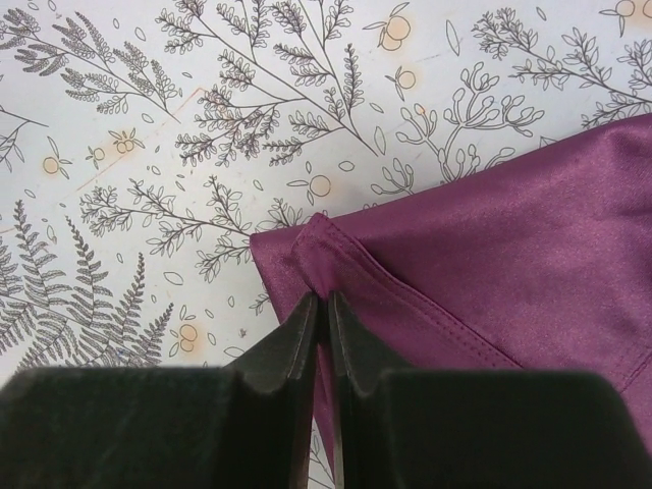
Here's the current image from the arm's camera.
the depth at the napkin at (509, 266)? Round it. 0.15 m from the camera.
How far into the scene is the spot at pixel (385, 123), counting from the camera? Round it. Looks like 0.16 m.
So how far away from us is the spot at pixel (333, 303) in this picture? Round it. I'd say 0.13 m.
